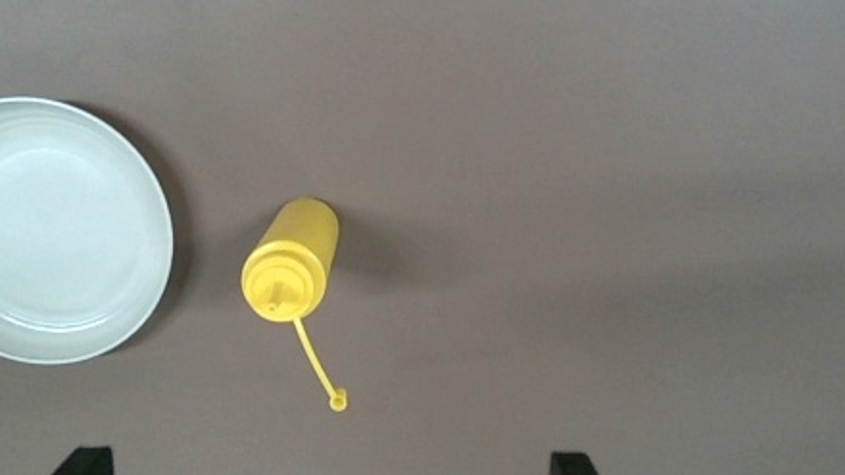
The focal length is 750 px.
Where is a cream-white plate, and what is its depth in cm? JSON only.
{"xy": [33, 212], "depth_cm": 55.0}
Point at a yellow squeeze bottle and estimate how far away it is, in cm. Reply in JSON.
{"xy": [287, 272], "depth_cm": 40.8}
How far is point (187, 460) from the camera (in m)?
0.598
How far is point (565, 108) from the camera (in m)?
0.537
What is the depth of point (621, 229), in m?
0.555
